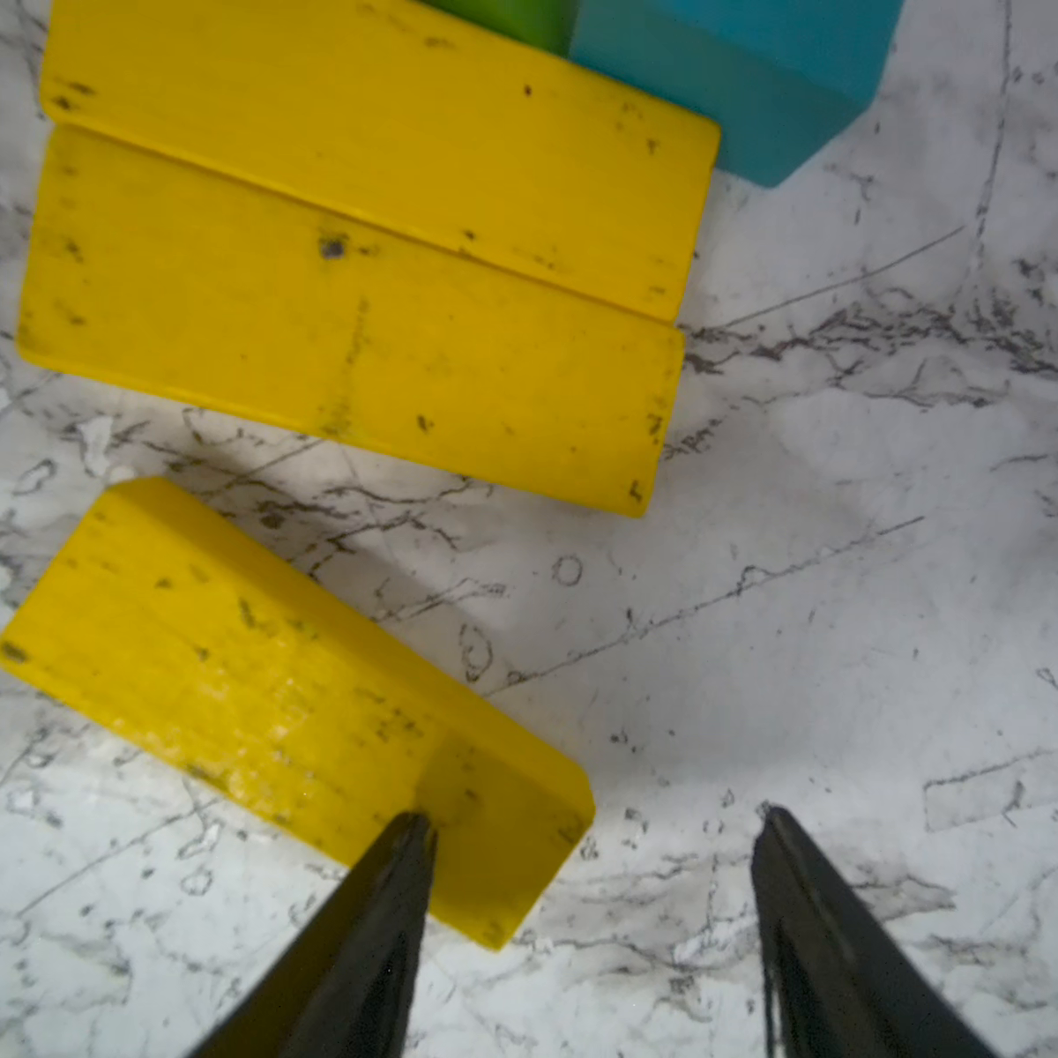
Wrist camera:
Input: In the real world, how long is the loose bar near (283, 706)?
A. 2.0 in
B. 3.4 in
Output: B
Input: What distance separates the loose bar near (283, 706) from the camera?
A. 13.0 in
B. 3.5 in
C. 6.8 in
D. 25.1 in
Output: B
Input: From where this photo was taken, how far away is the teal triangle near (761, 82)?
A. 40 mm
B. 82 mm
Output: B
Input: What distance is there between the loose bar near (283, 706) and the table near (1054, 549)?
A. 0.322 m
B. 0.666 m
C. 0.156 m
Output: C
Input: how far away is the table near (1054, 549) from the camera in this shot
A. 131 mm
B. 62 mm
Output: A
